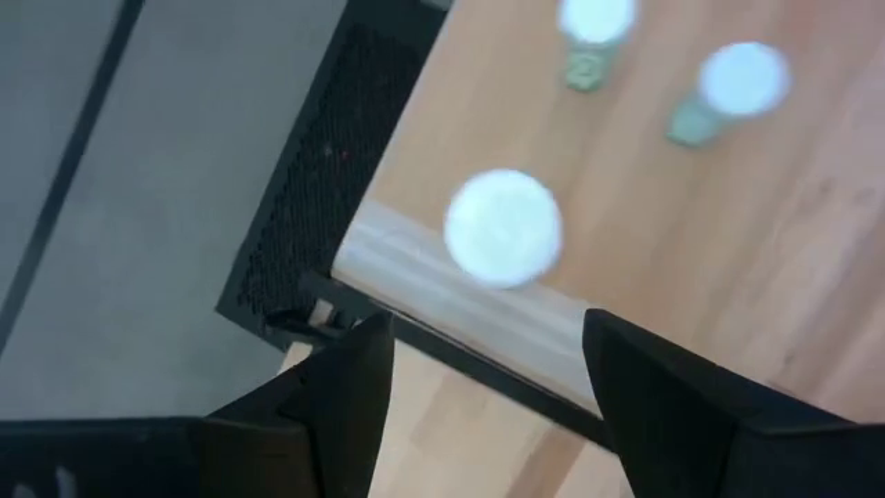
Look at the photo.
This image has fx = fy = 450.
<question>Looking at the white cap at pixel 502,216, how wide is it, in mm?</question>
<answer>45 millimetres</answer>
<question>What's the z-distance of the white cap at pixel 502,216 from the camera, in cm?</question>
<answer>17.2 centimetres</answer>
